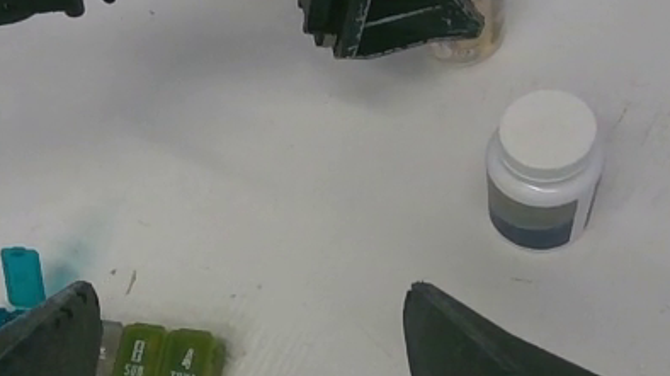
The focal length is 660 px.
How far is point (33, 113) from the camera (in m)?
0.507
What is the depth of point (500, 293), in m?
0.342
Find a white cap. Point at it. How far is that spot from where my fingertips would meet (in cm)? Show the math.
Where the fingertips would meet: pixel (253, 296), depth ~ 14.9 cm
White cap: pixel (550, 128), depth ~ 27.7 cm
Ahead = object depth - fingertip depth = 27.7 - 14.9 = 12.8 cm
Right of the fingertips ~ 12.4 cm
Down from the fingertips ~ -5.5 cm
Total distance = sqrt(ahead**2 + right**2 + down**2) = sqrt(12.8**2 + 12.4**2 + (-5.5)**2) = 18.7 cm
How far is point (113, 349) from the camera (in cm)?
37.7
